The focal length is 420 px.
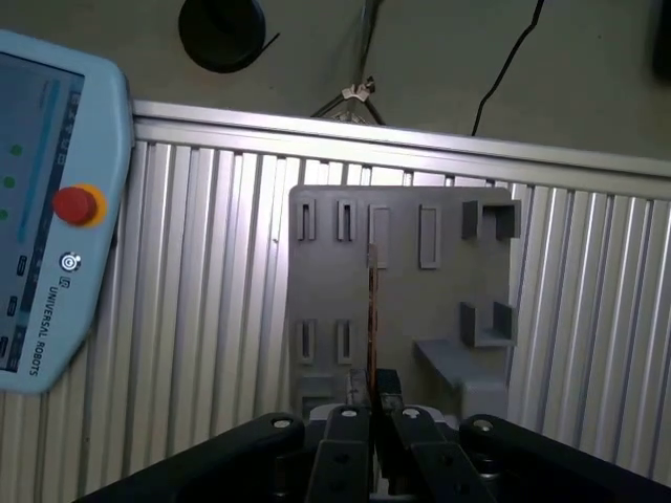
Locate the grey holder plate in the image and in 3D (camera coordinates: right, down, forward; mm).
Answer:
(418, 304), at (77, 45, 387)

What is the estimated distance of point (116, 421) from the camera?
389mm

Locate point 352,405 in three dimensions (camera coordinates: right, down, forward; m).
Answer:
(0.005, 0.045, 0.125)

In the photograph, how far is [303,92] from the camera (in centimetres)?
115.9

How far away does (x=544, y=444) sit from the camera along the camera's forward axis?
0.328 ft

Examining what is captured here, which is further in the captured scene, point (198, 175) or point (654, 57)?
point (654, 57)

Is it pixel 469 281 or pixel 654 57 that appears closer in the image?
pixel 469 281

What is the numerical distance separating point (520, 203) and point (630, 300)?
0.168m

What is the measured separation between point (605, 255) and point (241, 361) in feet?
1.199

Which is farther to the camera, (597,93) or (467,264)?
(597,93)

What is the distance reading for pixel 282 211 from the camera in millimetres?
385

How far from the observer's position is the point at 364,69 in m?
1.162

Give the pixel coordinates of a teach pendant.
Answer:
(41, 209)

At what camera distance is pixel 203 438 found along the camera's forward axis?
39.1 cm

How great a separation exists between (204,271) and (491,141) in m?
0.295

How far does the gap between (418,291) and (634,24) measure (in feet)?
4.350

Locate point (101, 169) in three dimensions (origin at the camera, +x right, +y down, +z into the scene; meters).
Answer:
(-0.196, -0.072, 0.343)

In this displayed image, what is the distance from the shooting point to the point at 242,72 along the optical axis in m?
1.153

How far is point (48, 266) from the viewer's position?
346 millimetres
